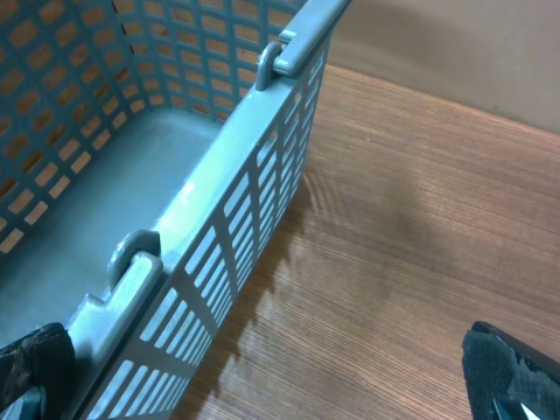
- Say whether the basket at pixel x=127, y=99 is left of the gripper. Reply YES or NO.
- YES.
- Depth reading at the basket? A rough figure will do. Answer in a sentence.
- I'd estimate 18 inches.
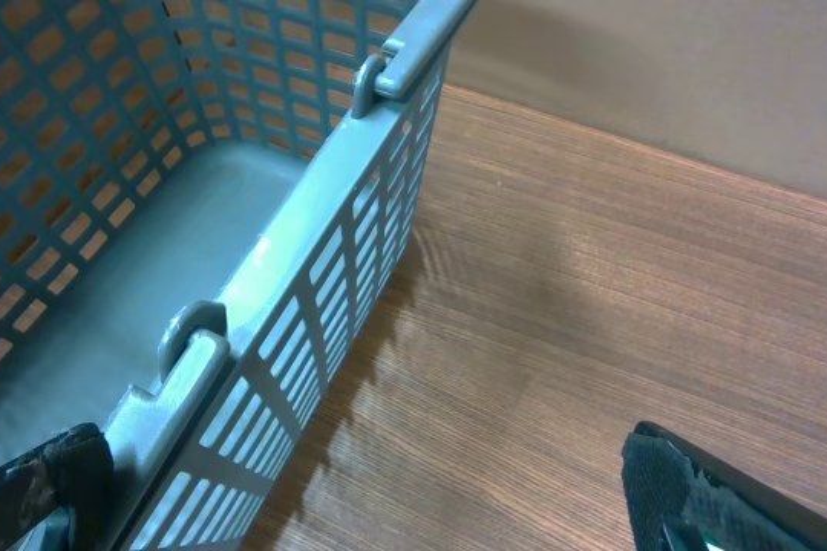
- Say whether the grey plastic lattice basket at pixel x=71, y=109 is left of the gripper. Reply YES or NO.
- YES.
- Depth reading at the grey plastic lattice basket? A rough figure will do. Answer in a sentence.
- I'd estimate 14 inches.
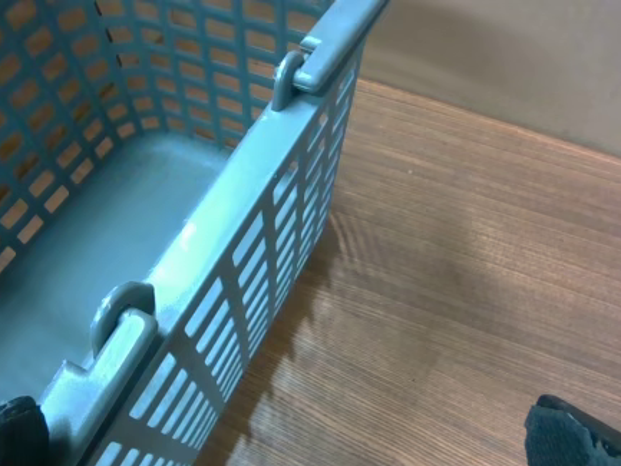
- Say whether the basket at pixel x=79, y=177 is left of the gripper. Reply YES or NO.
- YES.
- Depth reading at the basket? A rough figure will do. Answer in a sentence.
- I'd estimate 18 inches.
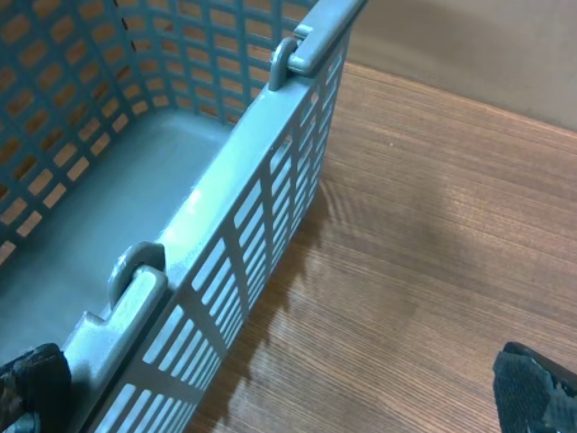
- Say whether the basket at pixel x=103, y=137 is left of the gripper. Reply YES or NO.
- YES.
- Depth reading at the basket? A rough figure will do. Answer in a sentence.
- I'd estimate 18 inches.
